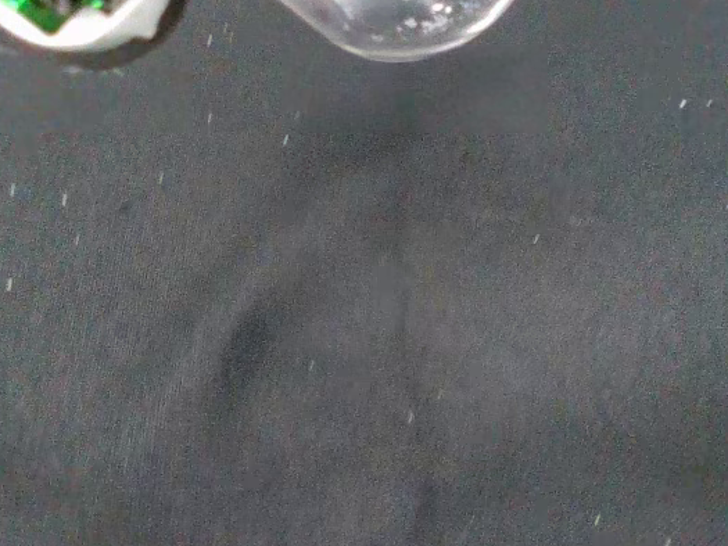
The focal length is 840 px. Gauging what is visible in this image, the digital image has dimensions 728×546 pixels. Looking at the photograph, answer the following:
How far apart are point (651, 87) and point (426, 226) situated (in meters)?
0.086

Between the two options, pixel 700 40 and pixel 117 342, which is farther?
pixel 700 40

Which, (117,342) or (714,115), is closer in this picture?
(117,342)

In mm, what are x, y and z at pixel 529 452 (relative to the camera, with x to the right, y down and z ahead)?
(33, 36, 168)

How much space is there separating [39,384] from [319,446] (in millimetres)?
57

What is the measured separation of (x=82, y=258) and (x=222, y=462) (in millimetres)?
60

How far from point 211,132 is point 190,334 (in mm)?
63

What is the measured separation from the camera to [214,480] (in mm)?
160

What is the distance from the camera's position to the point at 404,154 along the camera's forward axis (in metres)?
0.218

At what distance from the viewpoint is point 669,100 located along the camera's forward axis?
237 millimetres

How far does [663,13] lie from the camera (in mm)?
263

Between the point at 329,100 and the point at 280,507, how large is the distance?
11.5 cm

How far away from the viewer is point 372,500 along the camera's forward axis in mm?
160

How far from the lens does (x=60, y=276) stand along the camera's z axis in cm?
18.7

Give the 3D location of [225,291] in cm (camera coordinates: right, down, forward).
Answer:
(-3.1, 0.4, 18.7)

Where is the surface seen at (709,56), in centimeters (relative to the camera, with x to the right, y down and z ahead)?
(10.1, -6.4, 25.1)

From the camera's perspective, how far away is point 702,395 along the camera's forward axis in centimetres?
18.0

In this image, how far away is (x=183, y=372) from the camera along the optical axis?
0.569 ft

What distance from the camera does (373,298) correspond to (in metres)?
0.189

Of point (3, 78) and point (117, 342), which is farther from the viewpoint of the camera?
point (3, 78)
